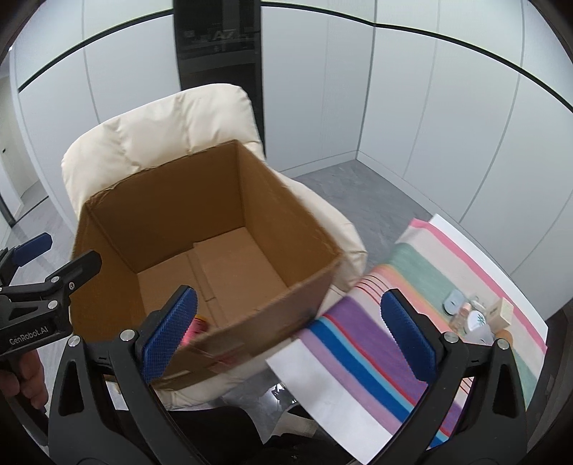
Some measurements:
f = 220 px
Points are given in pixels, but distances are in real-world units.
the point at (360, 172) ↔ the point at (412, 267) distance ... 117 cm
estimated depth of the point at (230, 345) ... 20 cm
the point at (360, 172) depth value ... 143 cm
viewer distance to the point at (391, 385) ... 24 cm
